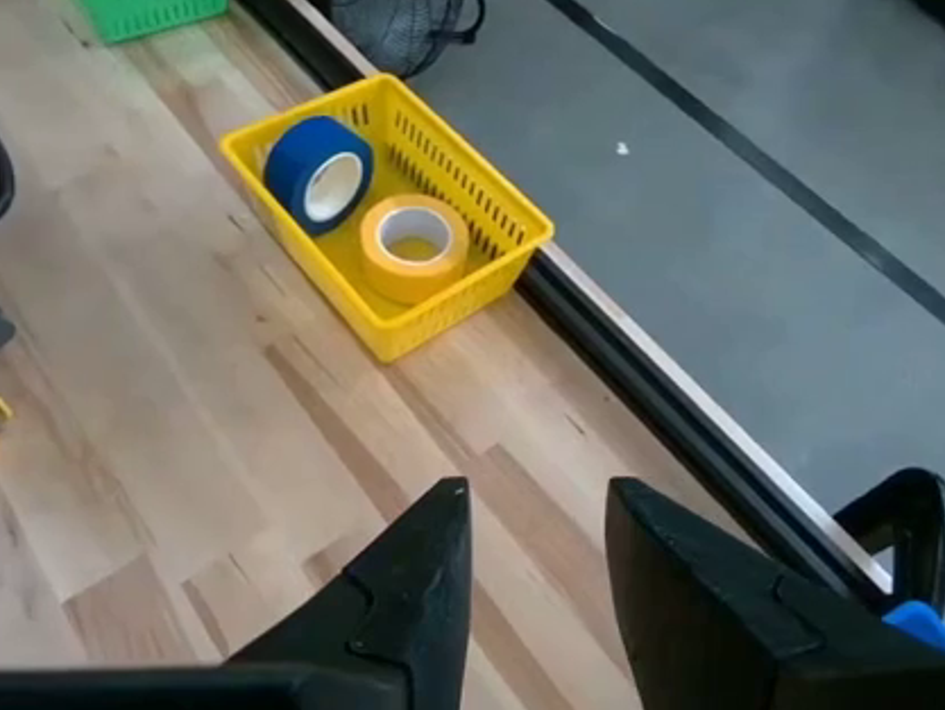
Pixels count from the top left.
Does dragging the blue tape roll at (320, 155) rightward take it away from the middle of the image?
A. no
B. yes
A. no
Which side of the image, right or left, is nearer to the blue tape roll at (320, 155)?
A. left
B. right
A. left
